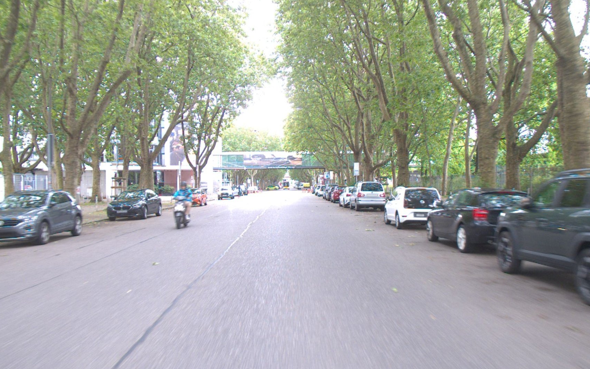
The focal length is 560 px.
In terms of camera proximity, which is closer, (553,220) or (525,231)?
(553,220)

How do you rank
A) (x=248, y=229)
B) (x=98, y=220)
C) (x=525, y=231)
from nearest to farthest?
(x=525, y=231) < (x=248, y=229) < (x=98, y=220)

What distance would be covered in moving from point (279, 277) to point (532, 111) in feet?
117

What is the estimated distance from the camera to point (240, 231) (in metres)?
17.9

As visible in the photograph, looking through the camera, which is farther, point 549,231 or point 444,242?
point 444,242

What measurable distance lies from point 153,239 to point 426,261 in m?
8.61

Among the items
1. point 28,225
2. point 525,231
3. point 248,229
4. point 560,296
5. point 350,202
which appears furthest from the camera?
point 350,202

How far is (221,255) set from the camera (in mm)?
11888

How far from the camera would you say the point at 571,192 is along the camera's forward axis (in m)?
7.82

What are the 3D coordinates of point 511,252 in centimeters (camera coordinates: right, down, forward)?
(375, 112, 963)

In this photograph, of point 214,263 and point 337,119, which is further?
point 337,119

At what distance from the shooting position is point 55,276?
32.7 ft

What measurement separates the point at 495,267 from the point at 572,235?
266 cm

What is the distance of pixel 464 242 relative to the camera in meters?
12.8

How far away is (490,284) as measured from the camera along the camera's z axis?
8453 millimetres

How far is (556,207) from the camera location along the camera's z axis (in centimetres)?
811

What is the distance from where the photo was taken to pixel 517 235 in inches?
368

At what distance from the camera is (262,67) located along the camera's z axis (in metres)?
65.1

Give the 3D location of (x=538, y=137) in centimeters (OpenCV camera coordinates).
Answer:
(1551, -289, 3549)

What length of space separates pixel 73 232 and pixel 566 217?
15659 mm

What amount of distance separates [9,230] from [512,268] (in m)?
13.1

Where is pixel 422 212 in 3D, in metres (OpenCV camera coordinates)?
(4.41, 0.93, 19.32)

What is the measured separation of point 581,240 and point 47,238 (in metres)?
14.3
